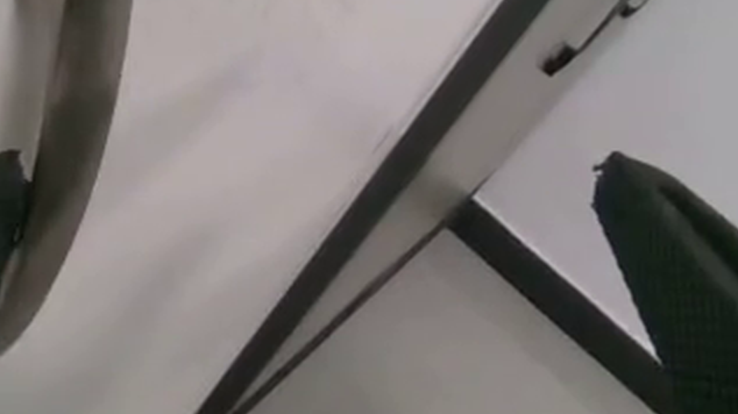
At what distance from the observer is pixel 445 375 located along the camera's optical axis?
1.11 meters

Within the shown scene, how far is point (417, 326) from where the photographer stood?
1.15m

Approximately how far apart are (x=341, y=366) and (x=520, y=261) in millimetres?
487

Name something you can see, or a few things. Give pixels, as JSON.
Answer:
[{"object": "door handle", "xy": [71, 54]}]

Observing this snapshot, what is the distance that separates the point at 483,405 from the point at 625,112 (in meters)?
0.50

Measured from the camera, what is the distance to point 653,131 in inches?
48.33

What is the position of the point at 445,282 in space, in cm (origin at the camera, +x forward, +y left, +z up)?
(125.7, -11.4, -12.0)

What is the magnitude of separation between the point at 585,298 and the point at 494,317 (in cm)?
17.7

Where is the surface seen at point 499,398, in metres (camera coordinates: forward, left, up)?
(1.139, -0.180, -0.276)

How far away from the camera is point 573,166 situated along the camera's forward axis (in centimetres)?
129.8

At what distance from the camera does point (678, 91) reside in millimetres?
1194

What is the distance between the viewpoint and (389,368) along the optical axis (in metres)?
1.06

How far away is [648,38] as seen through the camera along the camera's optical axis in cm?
114.4

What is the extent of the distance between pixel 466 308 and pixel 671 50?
1.580 feet

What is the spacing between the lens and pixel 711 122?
118.9 centimetres
